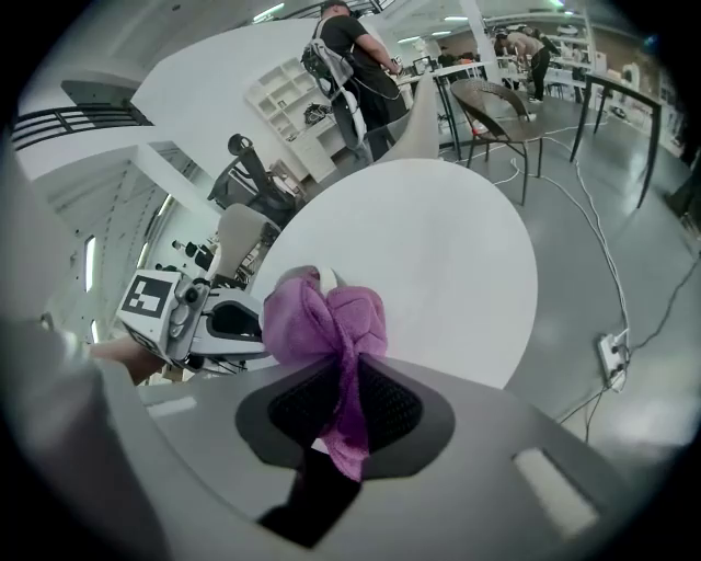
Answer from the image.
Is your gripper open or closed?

My gripper is closed on something soft.

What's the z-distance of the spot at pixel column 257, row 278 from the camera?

37.0 centimeters.

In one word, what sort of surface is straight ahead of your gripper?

Table

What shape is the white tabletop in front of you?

Round

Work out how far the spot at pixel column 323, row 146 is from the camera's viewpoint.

254.0 centimeters.

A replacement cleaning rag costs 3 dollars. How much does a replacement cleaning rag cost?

3 dollars

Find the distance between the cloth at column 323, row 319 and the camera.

11.0 centimeters.

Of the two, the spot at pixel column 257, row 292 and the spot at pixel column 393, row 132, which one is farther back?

The spot at pixel column 393, row 132.

